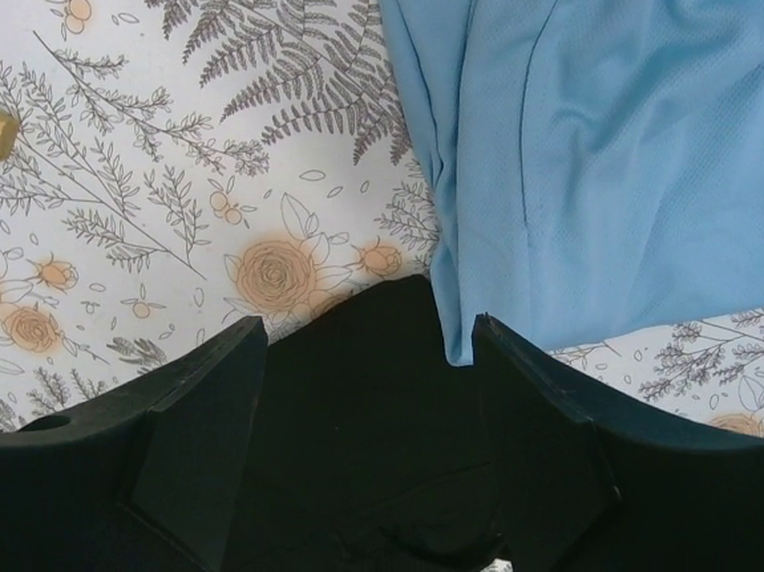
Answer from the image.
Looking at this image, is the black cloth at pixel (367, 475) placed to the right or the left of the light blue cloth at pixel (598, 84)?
left
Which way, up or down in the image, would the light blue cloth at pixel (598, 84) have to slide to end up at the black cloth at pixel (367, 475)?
down
